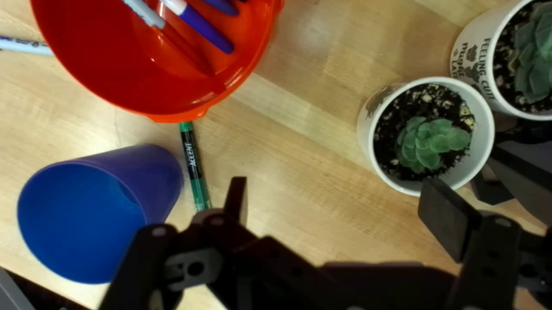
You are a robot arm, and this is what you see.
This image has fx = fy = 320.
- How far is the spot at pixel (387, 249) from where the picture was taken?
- 28.8 cm.
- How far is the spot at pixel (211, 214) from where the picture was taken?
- 11.8 cm.
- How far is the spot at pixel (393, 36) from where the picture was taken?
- 24.8 cm.
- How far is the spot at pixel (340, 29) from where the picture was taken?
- 24.8 cm.
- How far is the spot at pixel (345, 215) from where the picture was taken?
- 28.2 cm.
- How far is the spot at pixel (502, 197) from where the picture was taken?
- 26.3 cm.
